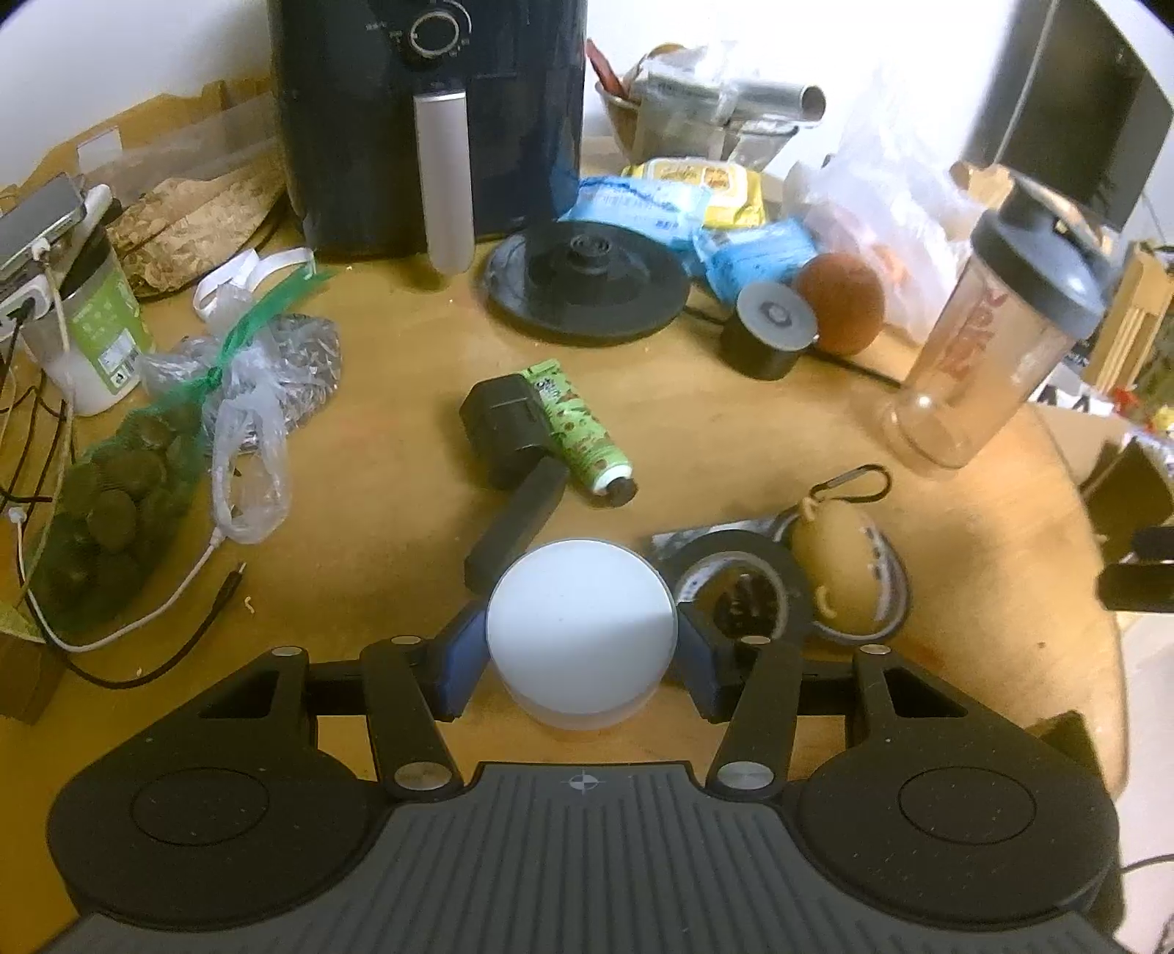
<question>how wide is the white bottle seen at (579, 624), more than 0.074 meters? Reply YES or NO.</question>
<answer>NO</answer>
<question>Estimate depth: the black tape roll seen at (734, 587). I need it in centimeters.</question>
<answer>22.5</answer>
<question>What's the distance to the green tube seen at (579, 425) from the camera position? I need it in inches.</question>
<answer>10.4</answer>
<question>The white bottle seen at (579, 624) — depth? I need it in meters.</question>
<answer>0.123</answer>
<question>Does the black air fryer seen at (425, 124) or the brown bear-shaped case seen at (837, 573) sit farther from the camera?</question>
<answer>black air fryer</answer>
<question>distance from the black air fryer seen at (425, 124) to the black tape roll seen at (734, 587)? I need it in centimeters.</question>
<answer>28.9</answer>
